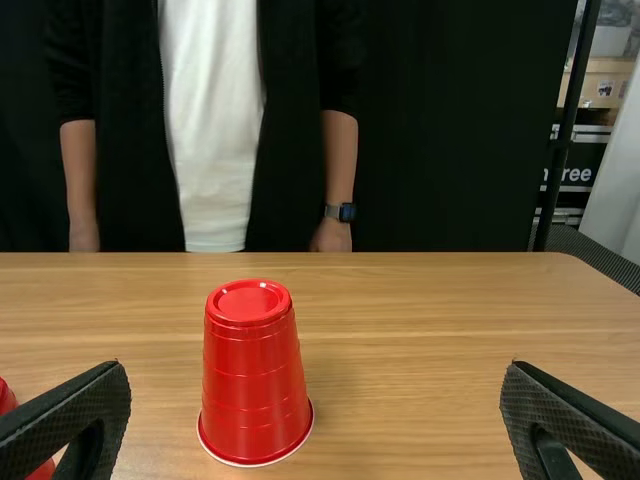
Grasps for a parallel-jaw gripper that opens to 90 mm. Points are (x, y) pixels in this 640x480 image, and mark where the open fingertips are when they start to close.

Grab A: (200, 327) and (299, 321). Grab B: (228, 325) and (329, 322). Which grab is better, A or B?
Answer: A

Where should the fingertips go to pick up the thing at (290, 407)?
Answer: [[189, 349], [310, 336]]

